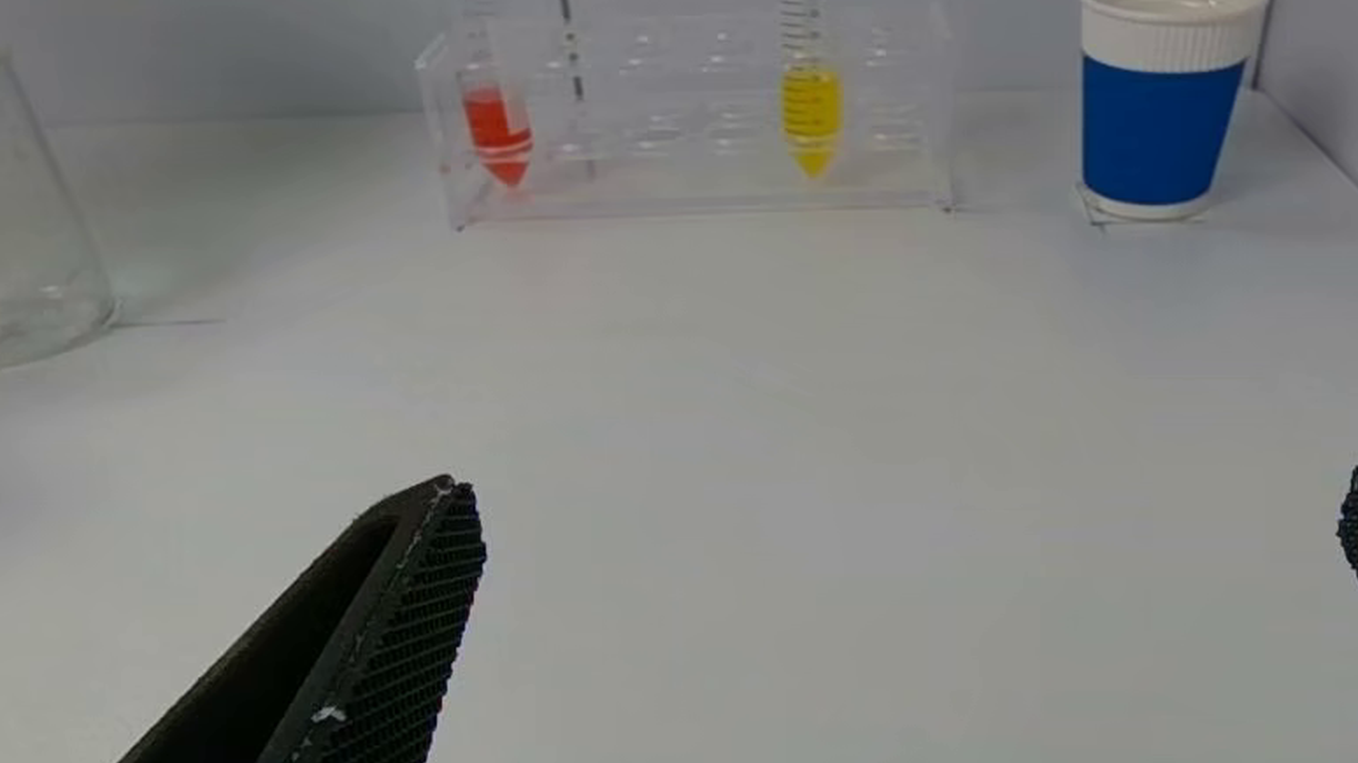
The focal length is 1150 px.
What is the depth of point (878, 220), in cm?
52.4
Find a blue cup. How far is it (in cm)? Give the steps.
Location: (1171, 20)
Edges: (1083, 95), (1236, 95)
Size in pixels = 1236 - 1083 = 153 px
True size ≈ 6.3 cm
Distance = focal length * true size / size in pixels = 1150 * 6.3 / 153 = 47.4 cm
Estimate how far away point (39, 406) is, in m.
0.414
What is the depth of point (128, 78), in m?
0.662
